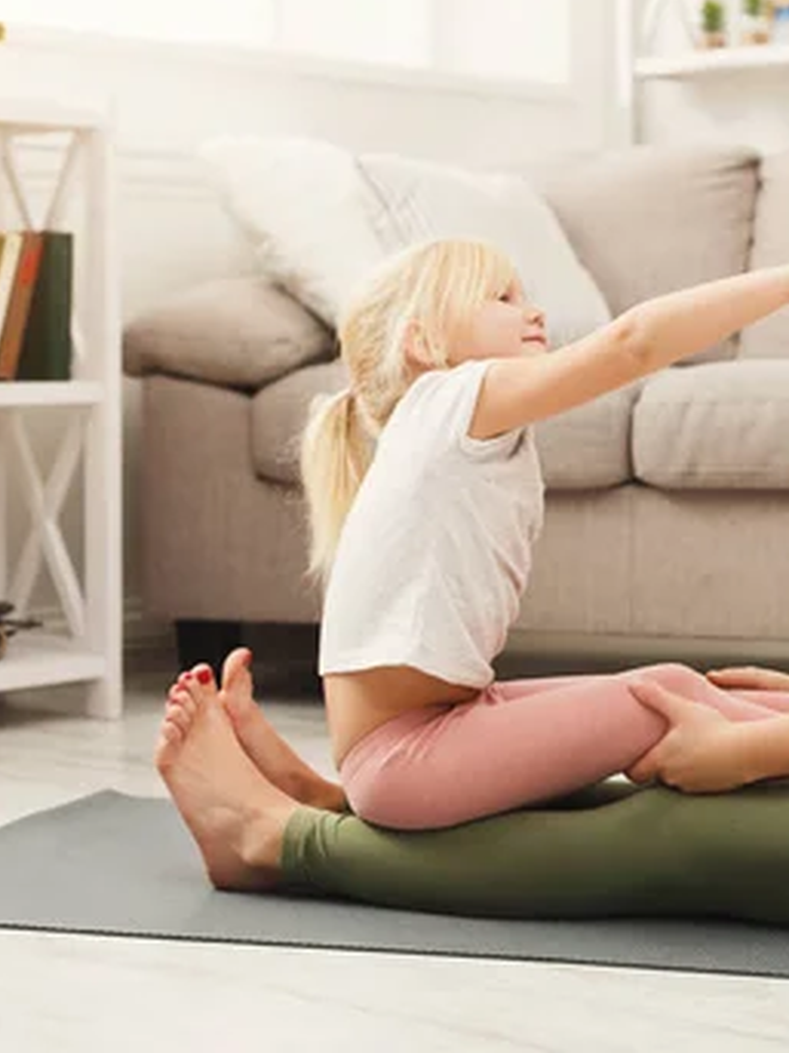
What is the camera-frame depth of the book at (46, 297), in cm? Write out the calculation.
Edge pixels: (58, 230), (42, 381)
Physical size across the view: about 21.7 cm
Apparent size = sqrt((58 - 42)^2 + (381 - 230)^2) = 152 px
Focal length: about 2380 px
Depth = focal length * physical size / apparent size = 2380 * 21.7 / 152 = 339.8 cm
